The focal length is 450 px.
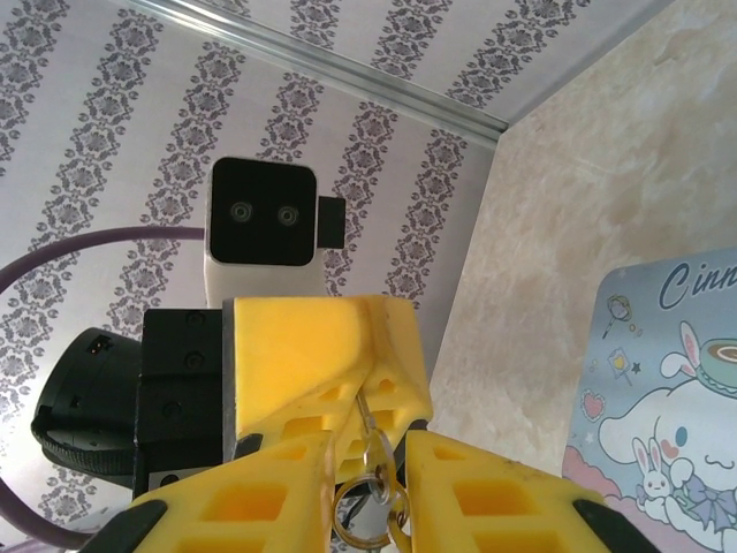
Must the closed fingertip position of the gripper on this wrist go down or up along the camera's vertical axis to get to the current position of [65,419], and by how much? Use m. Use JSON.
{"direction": "down", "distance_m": 0.026}

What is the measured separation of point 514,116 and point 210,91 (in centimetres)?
50.0

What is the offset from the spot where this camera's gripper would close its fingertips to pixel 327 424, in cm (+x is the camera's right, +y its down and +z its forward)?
(-1.0, -0.2, 1.1)

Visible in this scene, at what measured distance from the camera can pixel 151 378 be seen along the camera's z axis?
0.15 metres

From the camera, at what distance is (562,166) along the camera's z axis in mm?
514

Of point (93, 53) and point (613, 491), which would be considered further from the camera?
point (93, 53)

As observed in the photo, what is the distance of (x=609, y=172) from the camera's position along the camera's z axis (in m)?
0.42

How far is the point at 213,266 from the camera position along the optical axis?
175 mm

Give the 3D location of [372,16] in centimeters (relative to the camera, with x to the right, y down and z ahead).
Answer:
(0.5, -36.7, 62.4)

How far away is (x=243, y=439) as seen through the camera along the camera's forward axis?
0.326 feet

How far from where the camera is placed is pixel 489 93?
2.348 feet

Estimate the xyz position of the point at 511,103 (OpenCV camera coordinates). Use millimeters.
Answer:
(229, -285, 720)

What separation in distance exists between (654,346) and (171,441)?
0.703 feet

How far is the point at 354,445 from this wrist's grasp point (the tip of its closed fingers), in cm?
2.3

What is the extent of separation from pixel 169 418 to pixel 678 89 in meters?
0.44

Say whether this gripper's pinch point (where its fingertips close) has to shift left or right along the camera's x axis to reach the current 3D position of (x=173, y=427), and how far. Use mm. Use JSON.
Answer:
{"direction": "left", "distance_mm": 65}

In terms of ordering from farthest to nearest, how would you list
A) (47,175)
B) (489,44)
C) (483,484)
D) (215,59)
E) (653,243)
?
(215,59), (47,175), (489,44), (653,243), (483,484)

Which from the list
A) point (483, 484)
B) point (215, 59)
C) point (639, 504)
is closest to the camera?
point (483, 484)

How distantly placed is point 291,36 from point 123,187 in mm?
358

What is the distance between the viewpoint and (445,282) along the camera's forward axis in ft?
2.54

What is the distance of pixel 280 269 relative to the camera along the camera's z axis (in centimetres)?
18.3

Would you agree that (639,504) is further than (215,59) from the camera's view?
No

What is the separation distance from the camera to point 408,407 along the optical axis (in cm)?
10.9

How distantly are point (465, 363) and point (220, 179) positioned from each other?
49.5 centimetres

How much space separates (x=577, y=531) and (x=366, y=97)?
796mm

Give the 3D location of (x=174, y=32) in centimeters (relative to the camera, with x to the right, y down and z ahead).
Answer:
(-31.2, -39.9, 72.0)

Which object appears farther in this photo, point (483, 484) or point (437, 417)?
point (437, 417)
